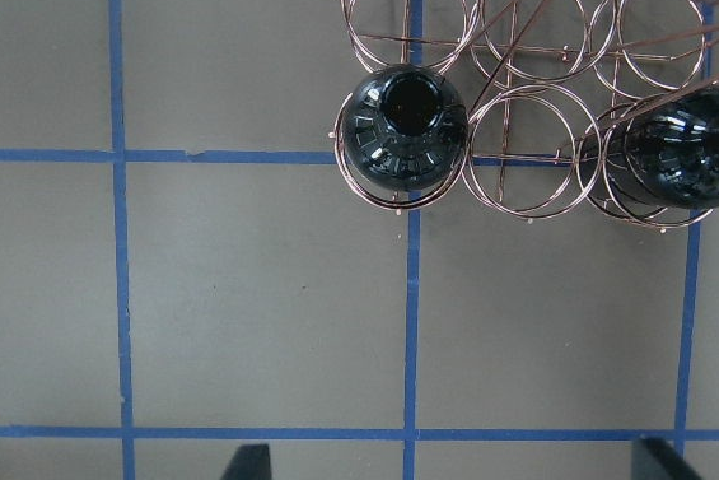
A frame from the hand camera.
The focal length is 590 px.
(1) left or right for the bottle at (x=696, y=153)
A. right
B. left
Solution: A. right
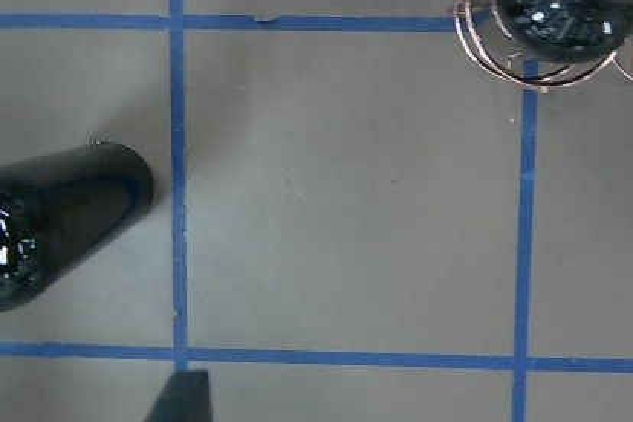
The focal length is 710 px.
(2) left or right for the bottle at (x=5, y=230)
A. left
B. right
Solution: A. left
